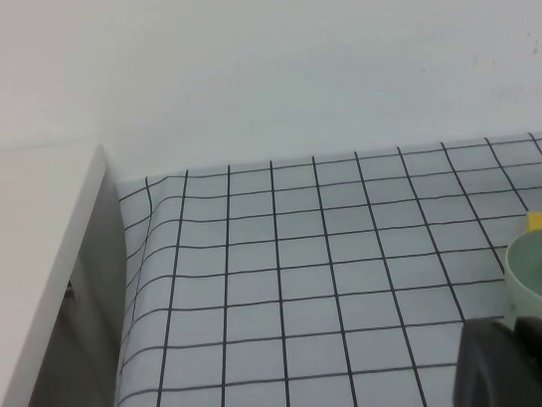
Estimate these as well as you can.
Work out how far the point at (358, 140) is from the camera's viewpoint. Report lengths in m. A rough figure will do. Format: JSON
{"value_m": 0.72}
Could you estimate how far the point at (490, 162) is from the camera, in m? A rough figure will do. Format: JSON
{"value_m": 0.68}
How far away from the viewer does the point at (194, 196) sit, in m? A rough figure will do. Format: JSON
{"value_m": 0.69}
What's the distance from my viewpoint to the point at (491, 233), in m? A rough figure will do. Format: JSON
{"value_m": 0.58}
Who's farther from the camera here, the point at (149, 359) or the point at (521, 301)? Format: JSON
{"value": "point at (149, 359)"}
How far from the camera would you say the point at (427, 311) is, in m? A rough figure will do. Format: JSON
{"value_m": 0.51}
